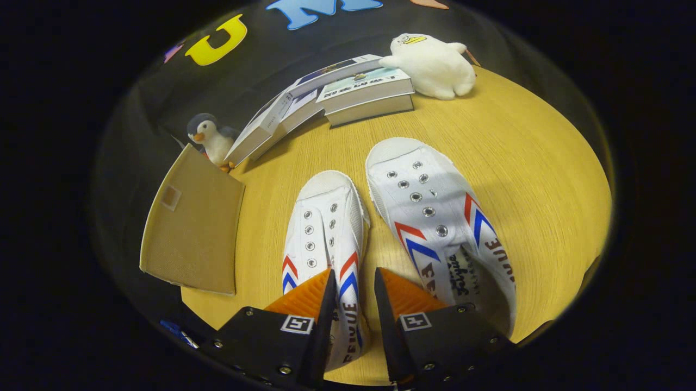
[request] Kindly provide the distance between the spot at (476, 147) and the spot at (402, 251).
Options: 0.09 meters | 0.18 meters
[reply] 0.18 meters
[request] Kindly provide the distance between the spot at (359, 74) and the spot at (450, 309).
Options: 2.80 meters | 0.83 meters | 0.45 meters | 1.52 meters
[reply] 0.45 meters
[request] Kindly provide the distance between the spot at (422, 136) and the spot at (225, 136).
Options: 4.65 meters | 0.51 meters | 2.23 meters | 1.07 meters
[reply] 0.51 meters
